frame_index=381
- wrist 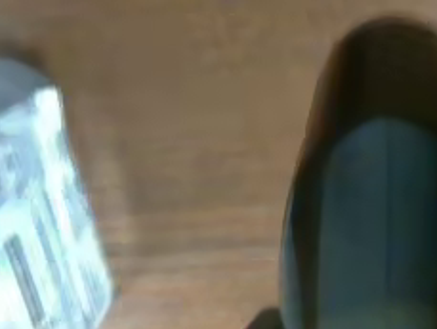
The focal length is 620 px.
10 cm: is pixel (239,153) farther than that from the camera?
yes

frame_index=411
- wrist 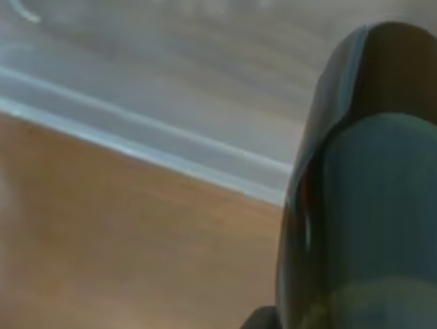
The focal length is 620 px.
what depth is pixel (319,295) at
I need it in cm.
8.3

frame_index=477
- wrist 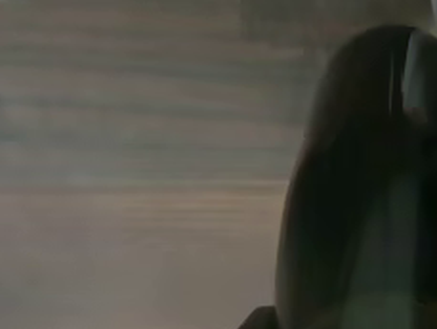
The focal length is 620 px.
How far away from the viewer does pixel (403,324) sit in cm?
7.5

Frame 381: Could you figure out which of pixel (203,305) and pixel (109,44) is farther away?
pixel (203,305)

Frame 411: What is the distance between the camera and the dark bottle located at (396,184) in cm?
8.9

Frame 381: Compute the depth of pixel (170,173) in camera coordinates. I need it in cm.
25.5

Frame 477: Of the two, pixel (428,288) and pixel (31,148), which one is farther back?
pixel (31,148)

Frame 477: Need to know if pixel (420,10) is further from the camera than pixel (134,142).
no

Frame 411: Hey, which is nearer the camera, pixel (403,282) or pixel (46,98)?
pixel (403,282)

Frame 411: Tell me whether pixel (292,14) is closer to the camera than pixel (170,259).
yes

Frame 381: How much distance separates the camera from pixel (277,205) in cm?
25.1

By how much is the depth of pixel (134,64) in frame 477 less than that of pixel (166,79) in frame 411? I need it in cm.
19.1

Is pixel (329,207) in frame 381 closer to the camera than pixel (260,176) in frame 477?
yes

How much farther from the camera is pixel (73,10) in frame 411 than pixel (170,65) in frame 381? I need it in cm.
12.7

